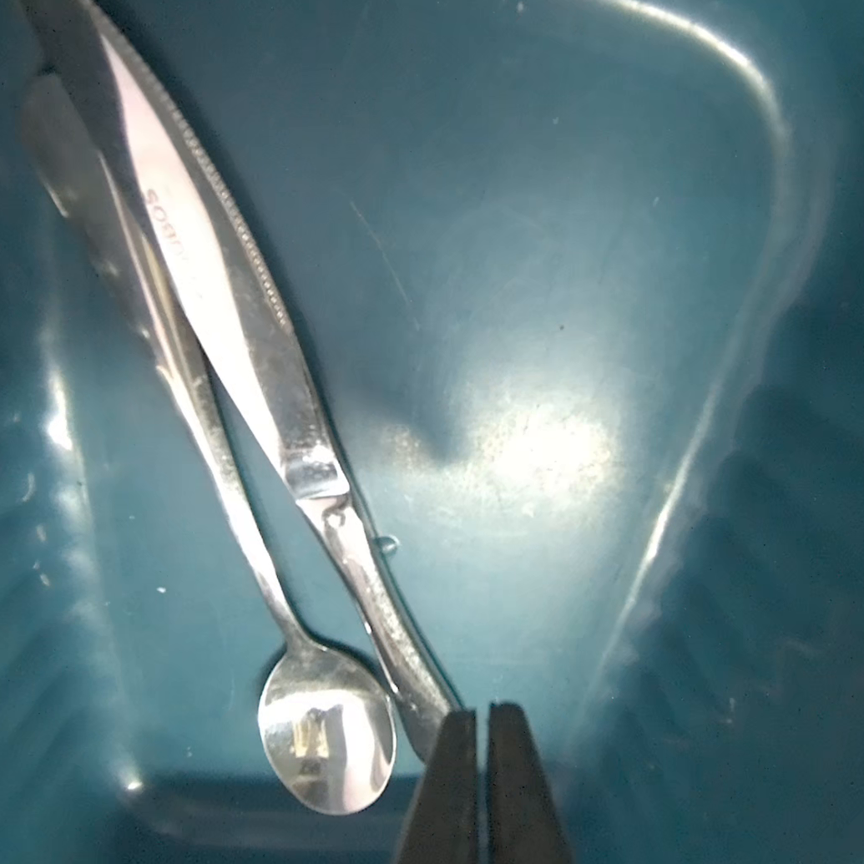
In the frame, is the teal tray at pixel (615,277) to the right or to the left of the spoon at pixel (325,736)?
right
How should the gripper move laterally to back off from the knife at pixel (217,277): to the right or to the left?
right
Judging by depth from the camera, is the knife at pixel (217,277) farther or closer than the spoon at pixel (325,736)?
closer
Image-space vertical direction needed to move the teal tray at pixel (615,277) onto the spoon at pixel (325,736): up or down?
down
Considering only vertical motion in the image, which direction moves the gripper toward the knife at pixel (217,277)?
up
